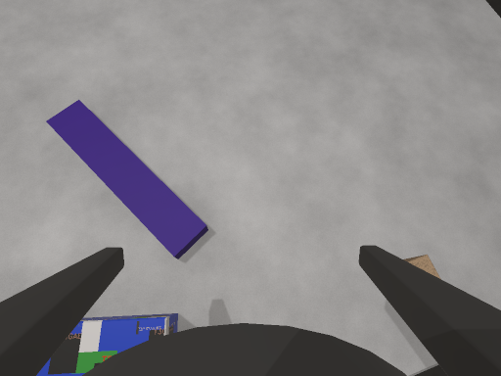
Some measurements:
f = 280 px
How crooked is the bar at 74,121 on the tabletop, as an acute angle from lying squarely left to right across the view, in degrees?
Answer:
43°
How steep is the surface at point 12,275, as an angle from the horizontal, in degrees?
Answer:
0°
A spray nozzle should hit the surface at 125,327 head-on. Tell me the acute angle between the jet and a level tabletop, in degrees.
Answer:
90°
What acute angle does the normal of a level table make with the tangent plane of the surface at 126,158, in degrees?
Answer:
90°
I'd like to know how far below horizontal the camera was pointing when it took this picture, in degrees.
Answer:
69°
